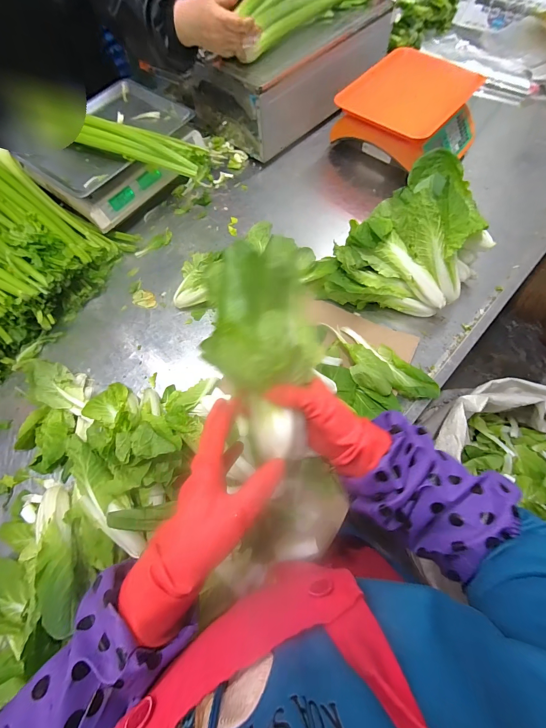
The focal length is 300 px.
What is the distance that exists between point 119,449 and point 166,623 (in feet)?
0.753

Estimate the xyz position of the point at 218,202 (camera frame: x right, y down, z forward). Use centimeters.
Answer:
(-13.2, -38.9, 72.0)

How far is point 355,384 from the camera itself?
51.6cm

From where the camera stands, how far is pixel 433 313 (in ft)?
1.864

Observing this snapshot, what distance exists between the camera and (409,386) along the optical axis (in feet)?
1.669

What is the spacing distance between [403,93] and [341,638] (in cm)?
92.2

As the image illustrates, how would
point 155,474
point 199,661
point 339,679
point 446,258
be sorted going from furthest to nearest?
point 446,258
point 155,474
point 199,661
point 339,679

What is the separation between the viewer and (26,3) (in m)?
1.062

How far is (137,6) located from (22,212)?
17.61 inches

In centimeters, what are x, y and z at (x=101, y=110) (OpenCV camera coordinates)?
(-39.5, -58.6, 69.2)

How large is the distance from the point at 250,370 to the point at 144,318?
41.7 centimetres

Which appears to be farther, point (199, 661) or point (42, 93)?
point (42, 93)

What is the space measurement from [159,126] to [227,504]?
2.758 feet

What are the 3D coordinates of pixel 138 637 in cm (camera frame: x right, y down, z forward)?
(-9.7, 19.6, 21.4)

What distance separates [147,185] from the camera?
0.678m

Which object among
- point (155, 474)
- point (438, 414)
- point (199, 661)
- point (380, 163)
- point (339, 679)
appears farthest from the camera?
point (380, 163)

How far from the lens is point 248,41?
0.579 metres

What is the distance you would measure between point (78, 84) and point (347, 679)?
192.5 cm

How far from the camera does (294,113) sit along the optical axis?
27.71 inches

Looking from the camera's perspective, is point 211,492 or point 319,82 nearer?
point 211,492

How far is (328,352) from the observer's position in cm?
56.9

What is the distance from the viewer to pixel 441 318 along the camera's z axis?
586 millimetres
